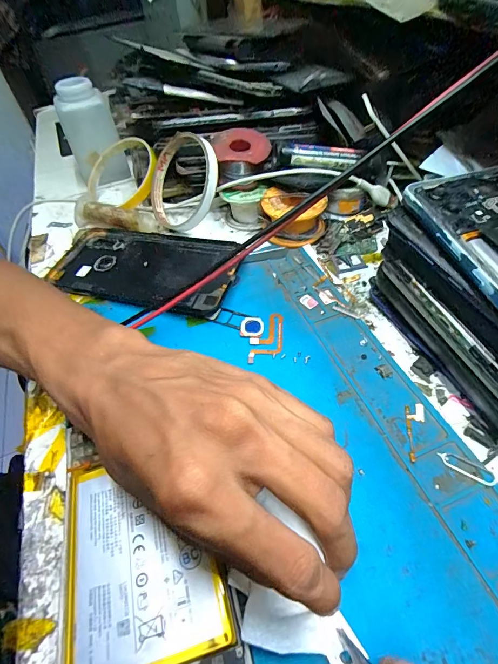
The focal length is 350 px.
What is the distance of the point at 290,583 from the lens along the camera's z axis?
0.106 meters

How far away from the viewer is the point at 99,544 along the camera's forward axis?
160 mm

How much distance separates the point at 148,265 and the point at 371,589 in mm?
259

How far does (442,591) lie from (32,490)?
200mm

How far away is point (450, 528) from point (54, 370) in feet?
0.648

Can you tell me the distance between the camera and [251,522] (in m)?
0.106

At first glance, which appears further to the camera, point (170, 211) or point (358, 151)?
point (170, 211)

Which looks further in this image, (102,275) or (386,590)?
(102,275)

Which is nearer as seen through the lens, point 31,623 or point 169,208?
point 31,623

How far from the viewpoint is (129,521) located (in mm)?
165

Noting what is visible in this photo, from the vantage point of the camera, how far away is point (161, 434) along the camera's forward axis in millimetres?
121

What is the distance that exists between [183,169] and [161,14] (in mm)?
290

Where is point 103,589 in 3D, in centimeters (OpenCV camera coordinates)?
(-6.1, 10.8, 14.9)

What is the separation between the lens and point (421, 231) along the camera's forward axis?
7.50 inches

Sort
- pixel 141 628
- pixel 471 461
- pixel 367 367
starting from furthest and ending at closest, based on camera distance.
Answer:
1. pixel 367 367
2. pixel 471 461
3. pixel 141 628

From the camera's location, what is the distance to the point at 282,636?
0.440 feet

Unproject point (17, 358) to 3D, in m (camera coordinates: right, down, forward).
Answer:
(-0.131, 0.015, 0.200)

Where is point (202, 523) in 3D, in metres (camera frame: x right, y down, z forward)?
(-0.013, 0.055, 0.102)

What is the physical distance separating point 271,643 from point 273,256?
0.792 ft

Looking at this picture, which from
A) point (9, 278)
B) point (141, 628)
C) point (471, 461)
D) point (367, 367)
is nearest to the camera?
point (141, 628)

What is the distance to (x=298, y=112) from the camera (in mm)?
322

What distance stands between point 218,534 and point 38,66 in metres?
1.664

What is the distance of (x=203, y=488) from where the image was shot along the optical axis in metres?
0.102
